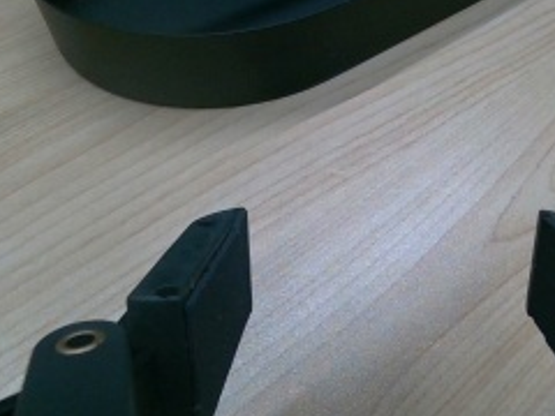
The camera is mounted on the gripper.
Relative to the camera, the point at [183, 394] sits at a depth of 7 cm.
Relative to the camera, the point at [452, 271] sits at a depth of 14 cm.
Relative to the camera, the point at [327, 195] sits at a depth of 16 cm.
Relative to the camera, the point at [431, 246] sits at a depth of 15 cm.
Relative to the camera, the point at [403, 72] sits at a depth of 20 cm.
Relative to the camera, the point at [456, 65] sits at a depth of 20 cm.
